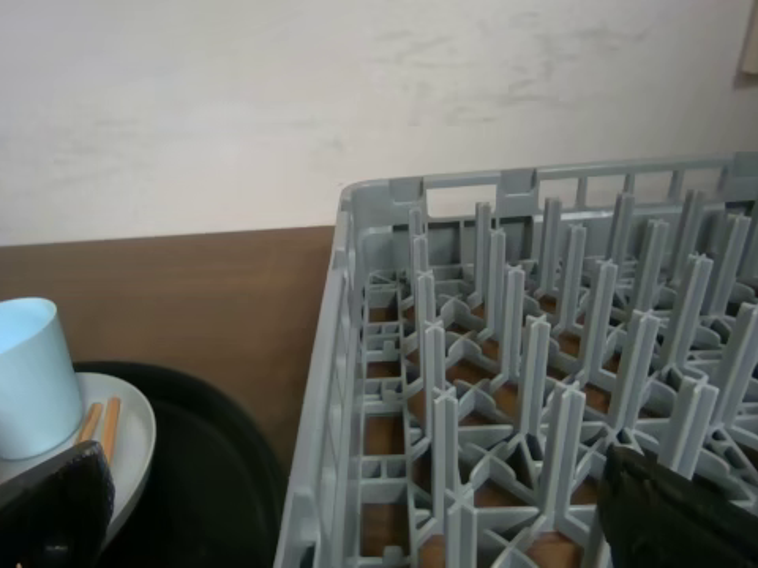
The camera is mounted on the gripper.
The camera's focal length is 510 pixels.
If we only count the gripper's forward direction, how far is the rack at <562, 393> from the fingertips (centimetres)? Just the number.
10.0
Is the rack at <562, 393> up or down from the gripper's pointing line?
down
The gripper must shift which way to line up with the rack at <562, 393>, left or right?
right
